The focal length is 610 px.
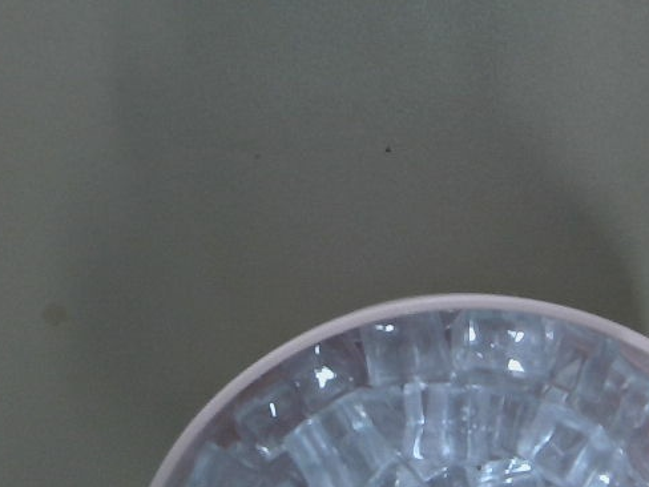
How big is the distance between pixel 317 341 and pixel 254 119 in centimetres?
10.8

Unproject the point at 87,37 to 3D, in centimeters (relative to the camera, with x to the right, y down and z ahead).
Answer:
(-10.0, -8.7, 26.1)

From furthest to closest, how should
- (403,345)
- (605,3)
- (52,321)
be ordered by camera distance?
(52,321), (605,3), (403,345)

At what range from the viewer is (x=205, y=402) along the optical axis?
0.919 ft

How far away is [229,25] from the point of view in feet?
0.838

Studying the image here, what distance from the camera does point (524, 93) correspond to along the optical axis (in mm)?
250

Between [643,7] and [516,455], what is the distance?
0.596 feet

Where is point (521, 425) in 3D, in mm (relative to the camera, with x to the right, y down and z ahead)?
(64, 59, 200)

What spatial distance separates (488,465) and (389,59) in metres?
0.160

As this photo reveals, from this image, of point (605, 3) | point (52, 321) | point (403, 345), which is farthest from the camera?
point (52, 321)

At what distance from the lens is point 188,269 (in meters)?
0.272

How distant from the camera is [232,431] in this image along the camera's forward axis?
198 millimetres

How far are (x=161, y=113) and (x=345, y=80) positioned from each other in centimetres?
7.9

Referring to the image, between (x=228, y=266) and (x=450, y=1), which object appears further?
(x=228, y=266)

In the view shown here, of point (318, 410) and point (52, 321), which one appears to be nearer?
point (318, 410)

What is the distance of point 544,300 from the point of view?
26.1 centimetres

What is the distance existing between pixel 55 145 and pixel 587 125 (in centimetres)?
22.5

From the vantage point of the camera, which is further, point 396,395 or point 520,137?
point 520,137

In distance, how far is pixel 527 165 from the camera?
254mm

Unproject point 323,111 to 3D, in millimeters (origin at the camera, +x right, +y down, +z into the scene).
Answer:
(0, -56, 257)

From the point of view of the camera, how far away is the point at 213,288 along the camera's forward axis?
0.272 meters

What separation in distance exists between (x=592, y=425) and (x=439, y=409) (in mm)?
49

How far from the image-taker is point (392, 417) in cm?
20.0
